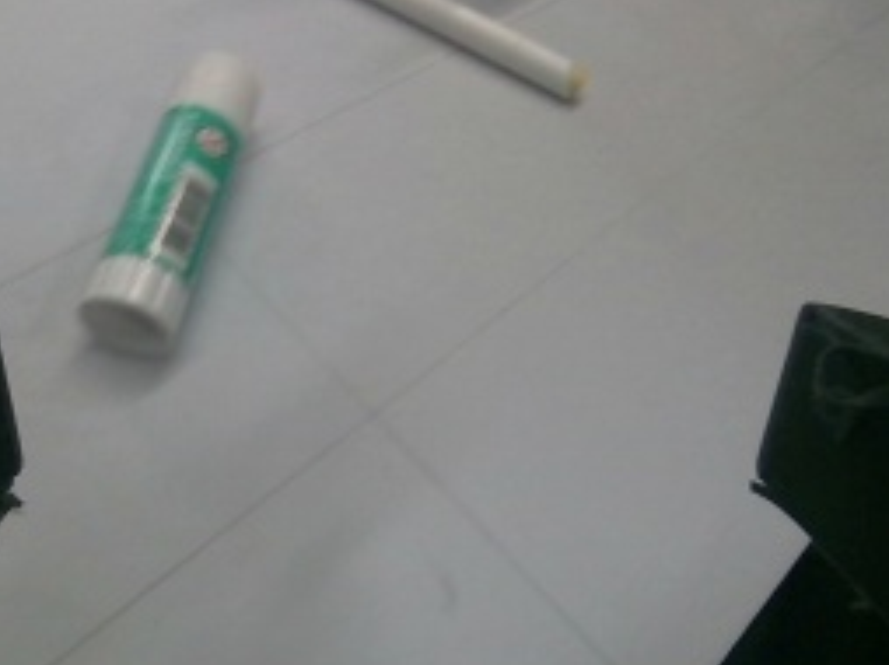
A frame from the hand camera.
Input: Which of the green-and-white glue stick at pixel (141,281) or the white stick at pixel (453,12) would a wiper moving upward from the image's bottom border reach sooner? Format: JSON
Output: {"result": "the green-and-white glue stick"}
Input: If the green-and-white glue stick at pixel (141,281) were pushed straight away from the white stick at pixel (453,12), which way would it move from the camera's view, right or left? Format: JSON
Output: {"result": "left"}
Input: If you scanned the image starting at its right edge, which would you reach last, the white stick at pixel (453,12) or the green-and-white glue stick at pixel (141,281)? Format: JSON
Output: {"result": "the green-and-white glue stick"}
